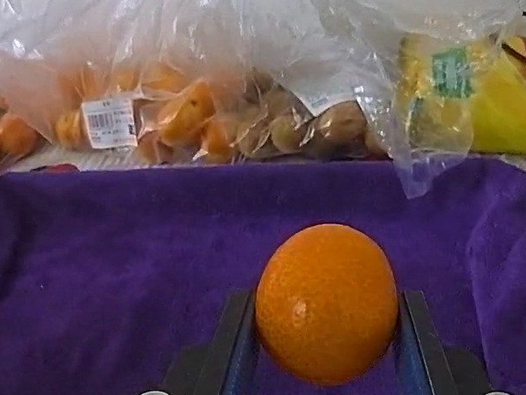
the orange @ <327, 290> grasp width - 3.0 cm
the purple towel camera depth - 27.9 cm
